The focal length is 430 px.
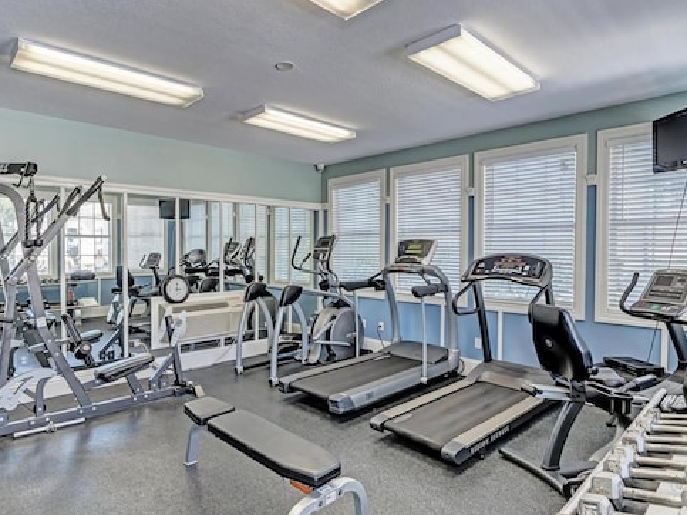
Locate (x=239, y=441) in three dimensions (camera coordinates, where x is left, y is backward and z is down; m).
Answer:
(0.56, -2.26, 0.98)

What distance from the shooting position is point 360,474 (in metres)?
2.90

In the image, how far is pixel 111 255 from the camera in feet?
15.4

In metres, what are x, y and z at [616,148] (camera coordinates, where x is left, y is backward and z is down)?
(-2.56, -4.36, -1.04)

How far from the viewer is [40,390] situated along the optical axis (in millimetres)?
3278

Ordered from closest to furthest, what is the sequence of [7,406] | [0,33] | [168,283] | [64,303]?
[0,33] < [7,406] < [64,303] < [168,283]

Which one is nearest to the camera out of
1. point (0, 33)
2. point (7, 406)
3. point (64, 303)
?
point (0, 33)

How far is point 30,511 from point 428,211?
496 cm

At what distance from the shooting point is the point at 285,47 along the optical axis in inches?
111

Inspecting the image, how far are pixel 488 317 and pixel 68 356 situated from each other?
16.4 ft

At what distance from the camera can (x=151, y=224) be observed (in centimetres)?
497

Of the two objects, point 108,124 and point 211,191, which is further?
point 211,191

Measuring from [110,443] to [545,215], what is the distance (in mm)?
4657

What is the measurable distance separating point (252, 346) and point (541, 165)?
4.19m

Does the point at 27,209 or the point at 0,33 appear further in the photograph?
the point at 27,209

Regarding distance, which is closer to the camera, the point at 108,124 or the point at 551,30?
the point at 551,30

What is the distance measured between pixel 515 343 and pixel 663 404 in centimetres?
245

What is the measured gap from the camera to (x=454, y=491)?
2.74 m

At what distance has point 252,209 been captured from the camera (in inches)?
238

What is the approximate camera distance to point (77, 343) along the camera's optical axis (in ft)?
12.4

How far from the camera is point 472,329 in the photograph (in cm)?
534

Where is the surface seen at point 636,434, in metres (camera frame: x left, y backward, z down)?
(-1.30, -2.08, 0.79)

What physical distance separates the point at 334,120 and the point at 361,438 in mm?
3066
